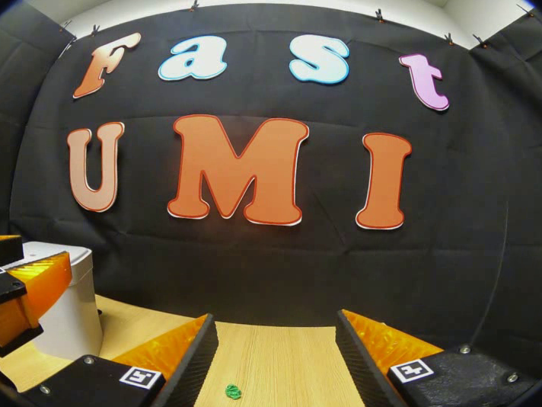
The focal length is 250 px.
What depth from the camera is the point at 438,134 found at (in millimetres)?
615

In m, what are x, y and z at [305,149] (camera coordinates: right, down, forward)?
(0.090, -0.157, 0.608)

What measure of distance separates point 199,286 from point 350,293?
1.489 ft

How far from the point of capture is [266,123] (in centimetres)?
60.3

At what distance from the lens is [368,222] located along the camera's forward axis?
24.57 inches

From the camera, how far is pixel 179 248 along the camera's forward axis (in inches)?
25.36

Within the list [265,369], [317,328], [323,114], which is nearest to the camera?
[265,369]

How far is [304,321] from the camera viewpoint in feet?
2.23

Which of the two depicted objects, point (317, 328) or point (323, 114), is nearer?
point (323, 114)

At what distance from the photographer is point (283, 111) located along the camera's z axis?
61.0 cm

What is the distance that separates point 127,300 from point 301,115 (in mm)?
876

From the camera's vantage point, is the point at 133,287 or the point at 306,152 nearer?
the point at 306,152

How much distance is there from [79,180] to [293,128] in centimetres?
69.9

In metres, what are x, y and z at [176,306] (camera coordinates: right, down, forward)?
(-0.303, 0.378, 0.681)

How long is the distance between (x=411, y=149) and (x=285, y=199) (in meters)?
0.41

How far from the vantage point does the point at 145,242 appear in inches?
25.33

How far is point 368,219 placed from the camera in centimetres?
62.3

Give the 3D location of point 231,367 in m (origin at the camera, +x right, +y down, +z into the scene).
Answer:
(-0.092, 0.443, 0.451)

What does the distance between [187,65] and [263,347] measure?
98.3 centimetres

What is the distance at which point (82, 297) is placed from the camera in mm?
367

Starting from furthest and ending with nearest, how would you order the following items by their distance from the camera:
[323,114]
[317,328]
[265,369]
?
1. [317,328]
2. [323,114]
3. [265,369]

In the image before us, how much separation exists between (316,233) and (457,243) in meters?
0.51
